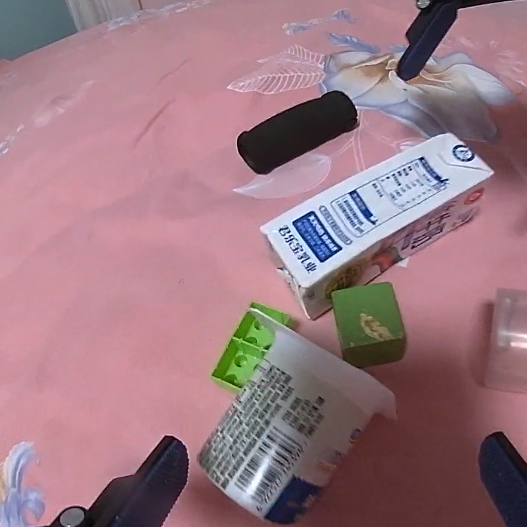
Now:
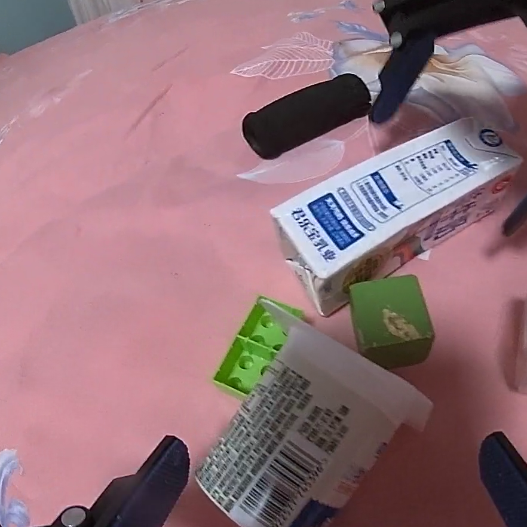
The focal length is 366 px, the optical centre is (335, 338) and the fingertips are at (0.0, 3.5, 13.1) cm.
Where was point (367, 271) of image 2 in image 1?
[348, 279]
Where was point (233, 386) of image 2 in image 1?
[230, 382]
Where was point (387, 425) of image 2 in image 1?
[360, 415]
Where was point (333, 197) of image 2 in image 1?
[315, 215]
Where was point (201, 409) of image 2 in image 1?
[200, 403]
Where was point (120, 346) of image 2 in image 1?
[128, 348]
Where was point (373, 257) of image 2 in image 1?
[352, 267]
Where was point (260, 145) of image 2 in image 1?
[254, 161]
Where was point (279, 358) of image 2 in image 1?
[267, 357]
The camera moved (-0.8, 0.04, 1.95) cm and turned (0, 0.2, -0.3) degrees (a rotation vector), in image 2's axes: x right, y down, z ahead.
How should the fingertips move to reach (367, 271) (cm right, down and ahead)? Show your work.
Same point in image 1: (348, 279)
Lens distortion: small
Corrected for the turn = (348, 279) rotated by (0, -0.2, 0.3) degrees = (347, 279)
Parallax in x = 347 - 367 = -20 px
Pixels from centre = 347 - 335 = 12 px
Depth = (focal length * move right - pixels from centre * move ahead) / parallax = (366 * (-0.8) - 12 * 1.95) / (-20) = (-292.8 - 23.4) / (-20) = -316.2 / (-20) = 15.8 cm
Right of the camera = (x - centre x) * depth / focal length = (367 - 335) * 15.8 / 366 = 1.4 cm
Down from the camera = (y - centre y) * depth / focal length = (271 - 338) * 15.8 / 366 = -2.9 cm
From the fingertips = (right, down, depth) - fingertips = (1.4, -2.9, 15.8) - (0.0, 3.5, 13.1) = (1.4, -6.4, 2.7) cm
Between the fingers? no
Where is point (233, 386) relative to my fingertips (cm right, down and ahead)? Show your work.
Same point in image 1: (230, 382)
Lens distortion: small
Corrected for the turn = (230, 382) rotated by (0, -0.2, 0.3) degrees = (228, 381)
Parallax in x = 228 - 233 = -5 px, too small to triangulate
Depth: about 13.8 cm
Right of the camera: about -4.0 cm
Down from the camera: about 1.9 cm
From the fingertips = (right, down, depth) - fingertips = (-4.0, 1.9, 13.8) - (0.0, 3.5, 13.1) = (-4.0, -1.6, 0.7) cm
Between the fingers? maybe
